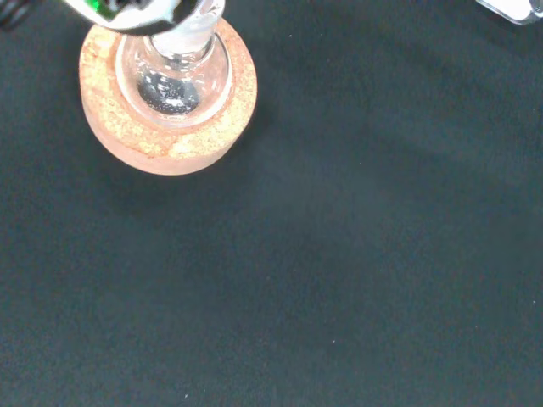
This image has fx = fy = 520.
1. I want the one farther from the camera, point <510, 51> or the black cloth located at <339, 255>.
point <510, 51>
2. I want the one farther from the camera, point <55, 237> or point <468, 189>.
point <468, 189>
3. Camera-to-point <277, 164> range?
27.2 cm
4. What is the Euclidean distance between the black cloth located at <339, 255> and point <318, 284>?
2.0 cm
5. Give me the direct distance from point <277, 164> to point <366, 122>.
6.0 cm
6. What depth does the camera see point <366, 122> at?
29.4 cm
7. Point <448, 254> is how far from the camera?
29.5 cm
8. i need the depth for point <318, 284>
26.8 cm
